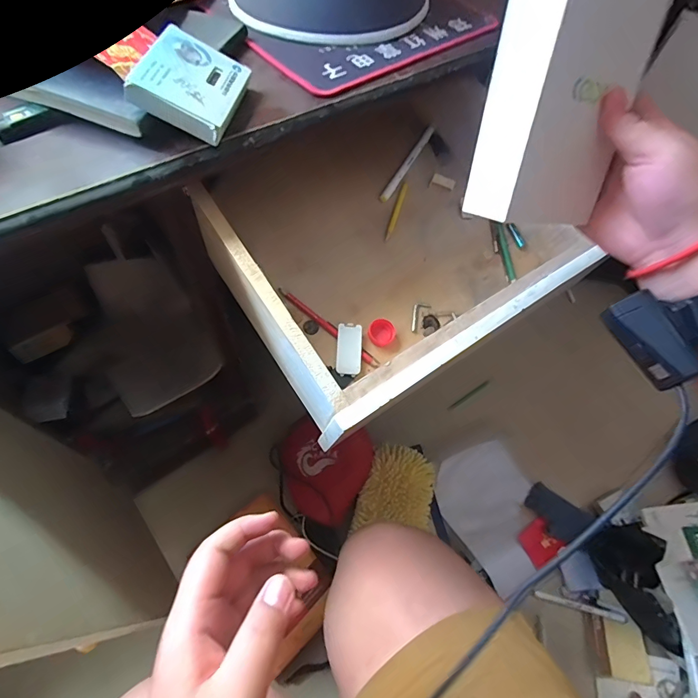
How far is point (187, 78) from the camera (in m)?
0.354
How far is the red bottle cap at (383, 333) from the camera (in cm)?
49.2
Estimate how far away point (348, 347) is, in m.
0.475
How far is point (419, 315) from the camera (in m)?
0.511
